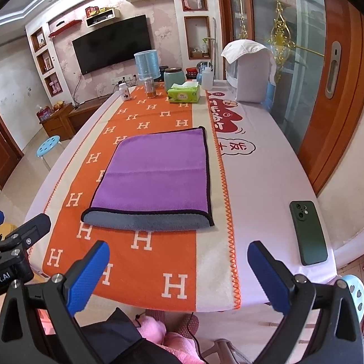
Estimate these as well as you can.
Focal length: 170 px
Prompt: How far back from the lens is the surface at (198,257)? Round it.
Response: 11 inches

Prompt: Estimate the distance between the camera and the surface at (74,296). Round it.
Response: 2 inches

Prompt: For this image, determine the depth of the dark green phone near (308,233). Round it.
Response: 11 inches

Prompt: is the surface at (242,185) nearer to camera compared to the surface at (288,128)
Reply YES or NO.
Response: YES

